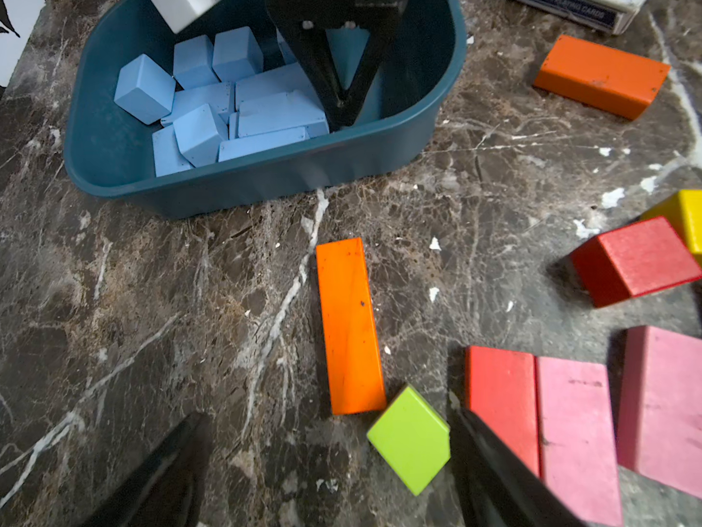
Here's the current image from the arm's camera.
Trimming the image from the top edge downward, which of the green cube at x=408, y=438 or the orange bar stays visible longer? the green cube
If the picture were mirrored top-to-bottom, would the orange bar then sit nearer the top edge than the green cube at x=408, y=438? no
